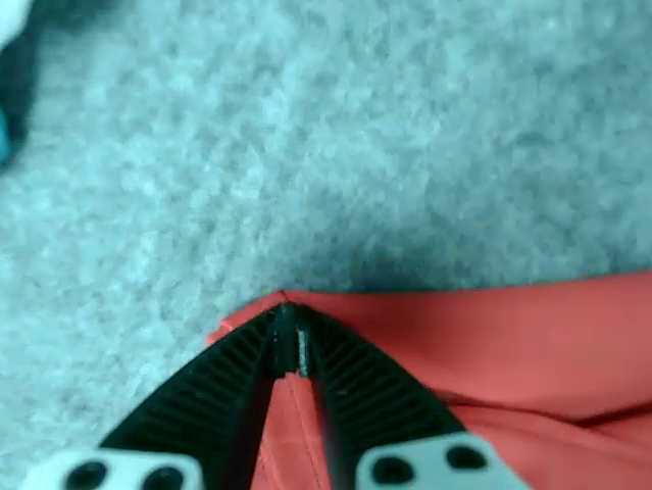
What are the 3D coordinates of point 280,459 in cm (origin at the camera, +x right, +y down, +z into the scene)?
(-1.4, 6.5, 14.1)

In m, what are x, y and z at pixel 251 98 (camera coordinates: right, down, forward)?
(-0.016, -0.031, 0.097)

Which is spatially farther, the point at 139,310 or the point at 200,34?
the point at 139,310

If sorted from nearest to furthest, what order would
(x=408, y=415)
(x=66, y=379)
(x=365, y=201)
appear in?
1. (x=408, y=415)
2. (x=365, y=201)
3. (x=66, y=379)

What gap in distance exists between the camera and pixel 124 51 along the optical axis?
9.2 cm

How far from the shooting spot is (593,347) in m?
0.121

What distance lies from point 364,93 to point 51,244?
3.21 inches

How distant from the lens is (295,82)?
0.095m

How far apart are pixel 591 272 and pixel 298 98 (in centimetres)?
8.3

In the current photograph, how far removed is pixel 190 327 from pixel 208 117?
5.5 cm

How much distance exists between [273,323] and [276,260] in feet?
0.051

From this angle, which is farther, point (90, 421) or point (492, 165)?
point (90, 421)

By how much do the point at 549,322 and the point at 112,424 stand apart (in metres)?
0.125

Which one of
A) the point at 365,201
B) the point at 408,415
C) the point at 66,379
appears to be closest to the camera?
the point at 408,415

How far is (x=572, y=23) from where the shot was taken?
0.305 feet

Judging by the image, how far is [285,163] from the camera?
10.3cm

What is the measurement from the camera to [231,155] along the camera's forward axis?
0.102 metres

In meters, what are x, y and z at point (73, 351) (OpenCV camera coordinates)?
(-0.068, 0.029, 0.124)

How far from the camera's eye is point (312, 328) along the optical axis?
113 mm

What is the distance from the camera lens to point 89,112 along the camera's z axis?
3.82 inches

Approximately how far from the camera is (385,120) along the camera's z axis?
3.91 inches

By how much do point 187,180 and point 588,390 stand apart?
115 millimetres
